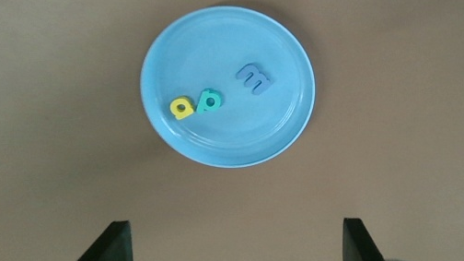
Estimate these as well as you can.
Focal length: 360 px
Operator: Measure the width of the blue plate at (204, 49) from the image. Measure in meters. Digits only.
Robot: 0.195
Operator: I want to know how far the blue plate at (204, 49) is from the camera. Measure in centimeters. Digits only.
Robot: 40.6
